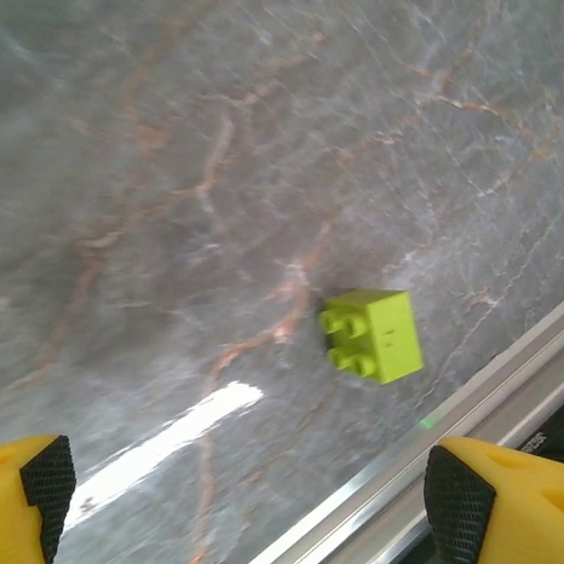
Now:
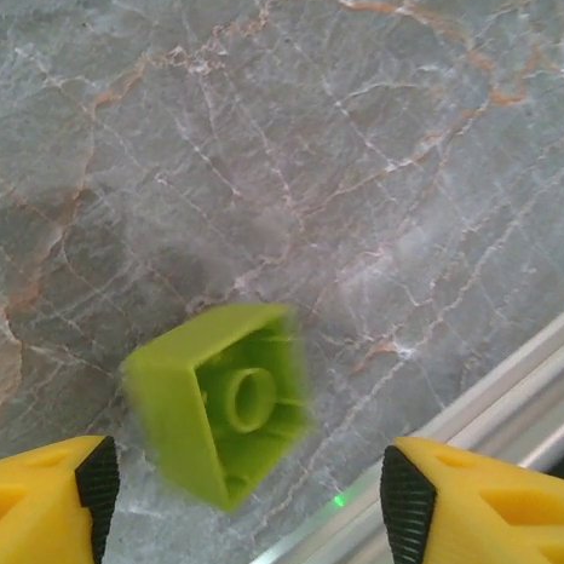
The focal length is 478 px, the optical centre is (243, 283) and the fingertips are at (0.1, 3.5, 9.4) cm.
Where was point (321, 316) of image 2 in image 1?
[448, 278]
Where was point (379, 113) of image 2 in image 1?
[475, 163]
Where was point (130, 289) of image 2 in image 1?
[357, 258]
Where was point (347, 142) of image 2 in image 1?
[459, 180]
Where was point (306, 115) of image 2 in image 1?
[439, 165]
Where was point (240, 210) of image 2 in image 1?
[408, 217]
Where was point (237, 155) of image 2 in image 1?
[406, 187]
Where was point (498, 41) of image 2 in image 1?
[535, 122]
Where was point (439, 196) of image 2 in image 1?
[508, 211]
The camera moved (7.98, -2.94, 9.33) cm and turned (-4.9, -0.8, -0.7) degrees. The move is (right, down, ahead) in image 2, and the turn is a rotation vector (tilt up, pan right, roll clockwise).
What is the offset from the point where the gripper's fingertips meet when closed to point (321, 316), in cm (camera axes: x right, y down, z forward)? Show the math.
In image 1: (448, 278)
Lens distortion: small
Corrected for the turn = (448, 278) rotated by (4.9, 0.8, 0.7) degrees = (457, 239)
Shift in x = 457 - 321 = 136 px
Pixels from centre = 457 - 243 = 214 px
Depth = (focal length · move right - pixels from centre · move ahead) / shift = (478 · 7.98 - 214 · 9.33) / 136 = (3814.44 - 1996.62) / 136 = 1817.82 / 136 = 13.4 cm
Right of the camera = (x - centre x) · depth / focal length = (321 - 243) · 13.4 / 478 = 2.2 cm
Down from the camera = (y - centre y) · depth / focal length = (316 - 283) · 13.4 / 478 = 0.9 cm
From the fingertips = (right, down, depth) - fingertips = (2.2, 0.9, 13.4) - (0.1, 3.5, 9.4) = (2.1, -2.6, 4.0) cm
Between the fingers? no
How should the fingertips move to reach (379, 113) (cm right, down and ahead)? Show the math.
In image 1: (475, 163)
Lens distortion: small
Corrected for the turn = (475, 163) rotated by (4.9, 0.8, 0.7) degrees = (491, 120)
Shift in x = 491 - 379 = 112 px
Pixels from centre = 491 - 243 = 248 px
Depth = (focal length · move right - pixels from centre · move ahead) / shift = (478 · 7.98 - 248 · 9.33) / 112 = (3814.44 - 2313.84) / 112 = 1500.6 / 112 = 13.4 cm
Right of the camera = (x - centre x) · depth / focal length = (379 - 243) · 13.4 / 478 = 3.8 cm
Down from the camera = (y - centre y) · depth / focal length = (113 - 283) · 13.4 / 478 = -4.8 cm
From the fingertips = (right, down, depth) - fingertips = (3.8, -4.8, 13.4) - (0.1, 3.5, 9.4) = (3.7, -8.3, 4.0) cm
Between the fingers? no
